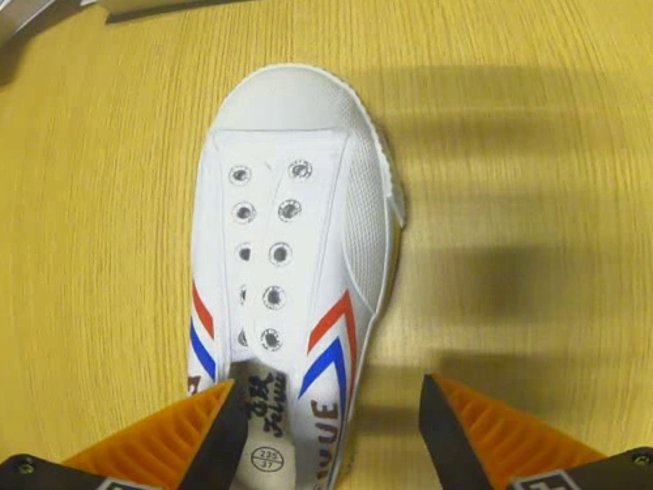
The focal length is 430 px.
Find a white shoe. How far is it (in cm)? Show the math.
Position in the image: (297, 225)
Opposite edges: (192, 300), (374, 320)
Size in the image = sqrt((374 - 192)^2 + (320 - 300)^2) = 183 px
Real size ≈ 7.1 cm
Depth = focal length * real size / size in the image = 430 * 7.1 / 183 = 16.7 cm
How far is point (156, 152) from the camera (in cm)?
24.3
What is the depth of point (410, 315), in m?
0.197
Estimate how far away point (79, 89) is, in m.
0.272
